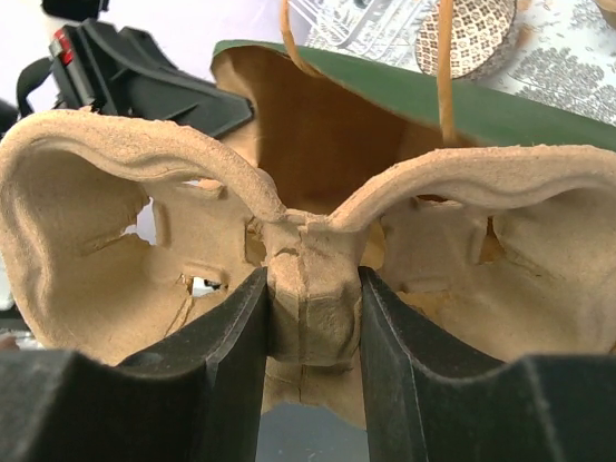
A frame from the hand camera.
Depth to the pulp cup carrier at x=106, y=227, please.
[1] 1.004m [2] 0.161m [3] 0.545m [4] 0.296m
2

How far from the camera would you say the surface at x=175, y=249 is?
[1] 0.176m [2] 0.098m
1

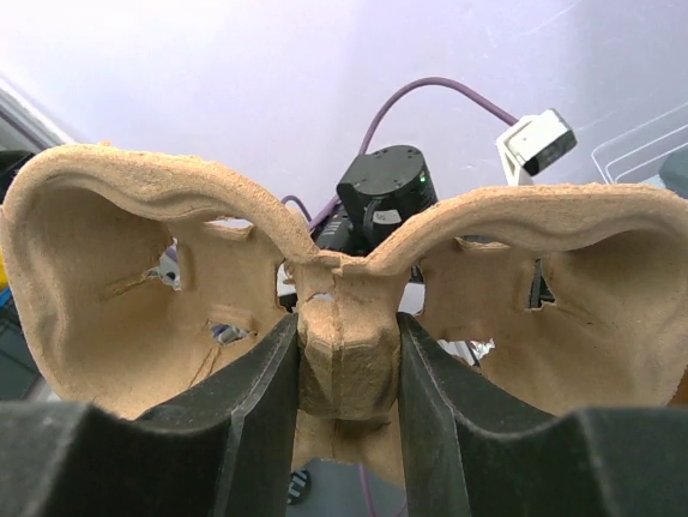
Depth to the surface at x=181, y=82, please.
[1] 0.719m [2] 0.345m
1

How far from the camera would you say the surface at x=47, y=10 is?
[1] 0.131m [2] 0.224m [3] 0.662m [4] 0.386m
3

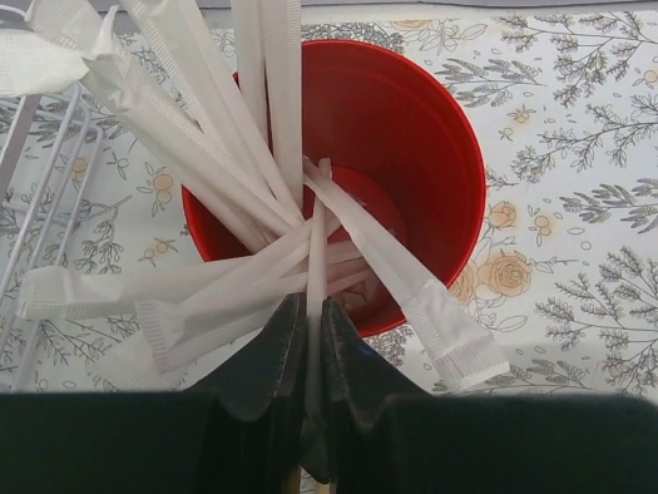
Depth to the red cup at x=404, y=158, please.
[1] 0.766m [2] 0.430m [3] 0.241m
3

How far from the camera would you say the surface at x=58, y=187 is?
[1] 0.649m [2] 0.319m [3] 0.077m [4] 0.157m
2

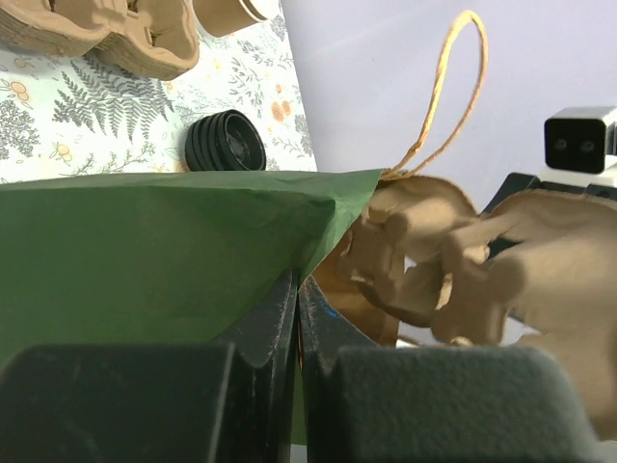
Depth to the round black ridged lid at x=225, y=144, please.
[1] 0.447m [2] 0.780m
1

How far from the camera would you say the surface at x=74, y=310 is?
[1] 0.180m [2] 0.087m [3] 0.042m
1

